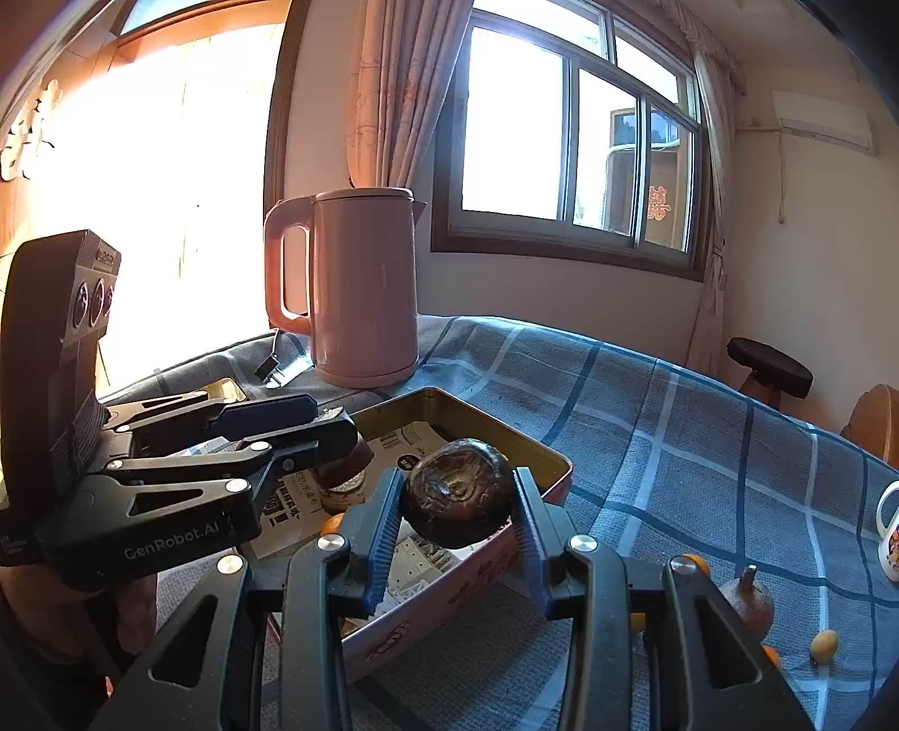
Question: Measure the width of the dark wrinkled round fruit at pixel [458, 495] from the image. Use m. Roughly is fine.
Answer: 0.04

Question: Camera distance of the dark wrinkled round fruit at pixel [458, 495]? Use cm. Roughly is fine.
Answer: 10

